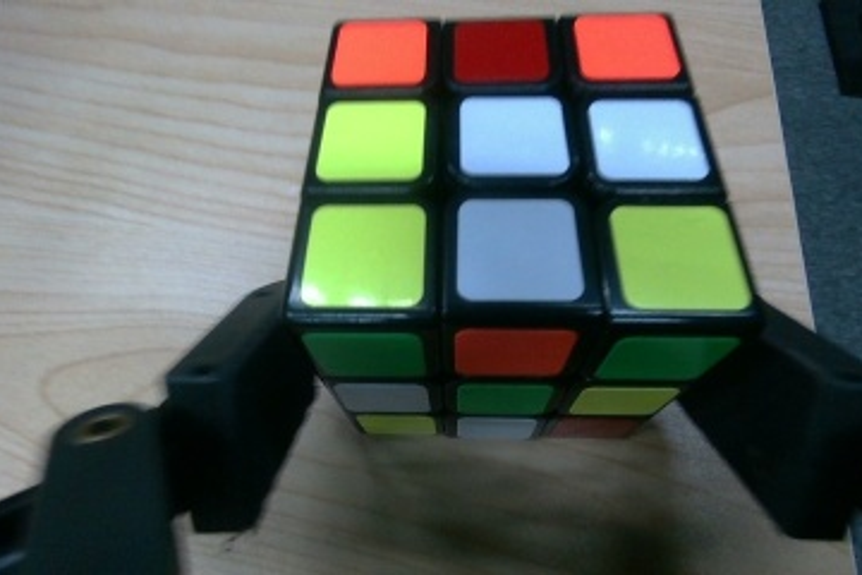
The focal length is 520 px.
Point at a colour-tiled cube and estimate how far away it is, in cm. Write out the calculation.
Position in the image: (523, 295)
Opposite edges: (298, 233), (734, 223)
Size in pixels = √((734 − 298)² + (233 − 223)²) = 436 px
True size ≈ 5.2 cm
Depth = focal length × true size / size in pixels = 520 × 5.2 / 436 = 6.2 cm
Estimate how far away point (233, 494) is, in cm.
6.5
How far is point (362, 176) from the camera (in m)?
0.063
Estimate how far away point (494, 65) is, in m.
0.070
